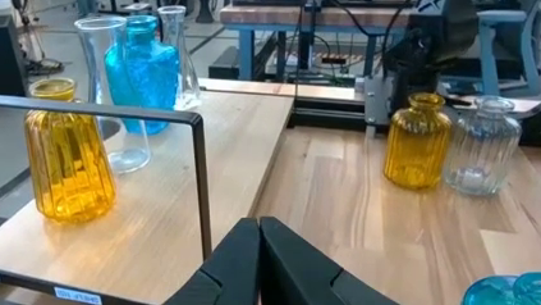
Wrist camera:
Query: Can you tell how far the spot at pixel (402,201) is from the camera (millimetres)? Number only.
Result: 459
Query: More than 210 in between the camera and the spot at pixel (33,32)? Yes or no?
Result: no
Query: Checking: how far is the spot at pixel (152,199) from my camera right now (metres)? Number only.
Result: 0.371
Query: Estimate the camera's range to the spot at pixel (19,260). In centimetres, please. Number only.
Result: 29.0
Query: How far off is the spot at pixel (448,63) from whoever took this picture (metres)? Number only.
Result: 0.567
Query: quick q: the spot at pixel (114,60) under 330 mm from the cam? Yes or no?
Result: no
